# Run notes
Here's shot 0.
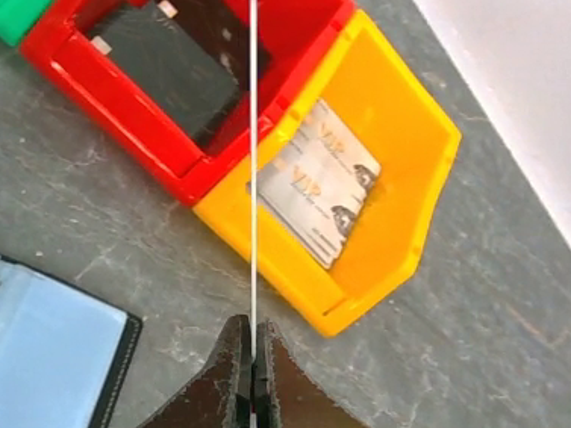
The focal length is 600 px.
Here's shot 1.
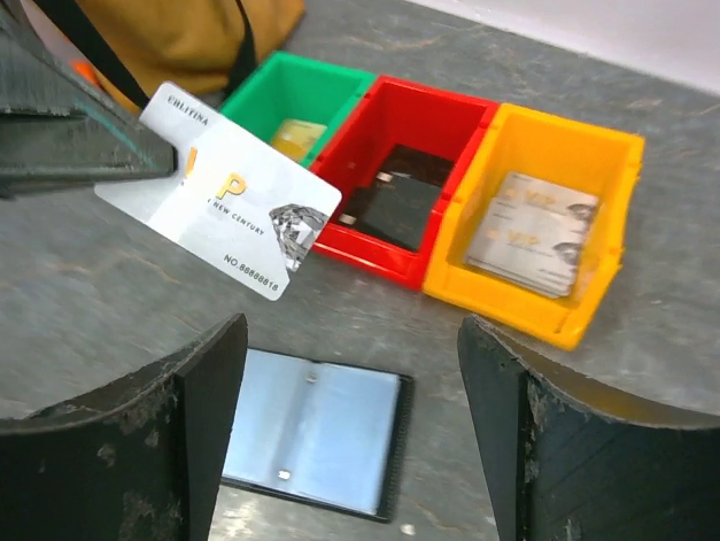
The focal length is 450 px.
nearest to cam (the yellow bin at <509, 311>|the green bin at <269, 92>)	the yellow bin
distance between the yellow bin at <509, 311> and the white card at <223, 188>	9.3 inches
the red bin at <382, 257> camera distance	14.4 inches
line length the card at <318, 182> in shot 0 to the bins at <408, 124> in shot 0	3.2 inches
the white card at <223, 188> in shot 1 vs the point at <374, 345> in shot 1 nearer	the white card at <223, 188> in shot 1
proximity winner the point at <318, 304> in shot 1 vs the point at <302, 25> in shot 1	the point at <318, 304> in shot 1
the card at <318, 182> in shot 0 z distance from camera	16.7 inches
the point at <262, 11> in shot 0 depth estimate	16.7 inches
